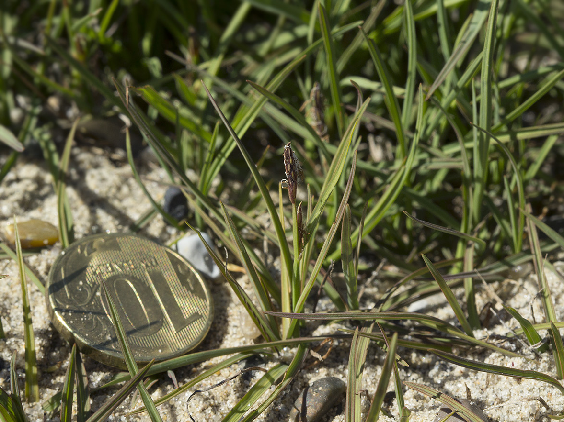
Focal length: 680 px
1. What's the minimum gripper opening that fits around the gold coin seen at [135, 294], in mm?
22 millimetres
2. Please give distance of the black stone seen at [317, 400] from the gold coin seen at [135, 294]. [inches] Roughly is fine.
1 inch
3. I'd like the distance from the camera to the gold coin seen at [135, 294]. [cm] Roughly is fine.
9 centimetres
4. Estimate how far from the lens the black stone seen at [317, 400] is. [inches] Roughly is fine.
3 inches
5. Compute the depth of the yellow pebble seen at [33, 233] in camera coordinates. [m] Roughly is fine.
0.10 metres
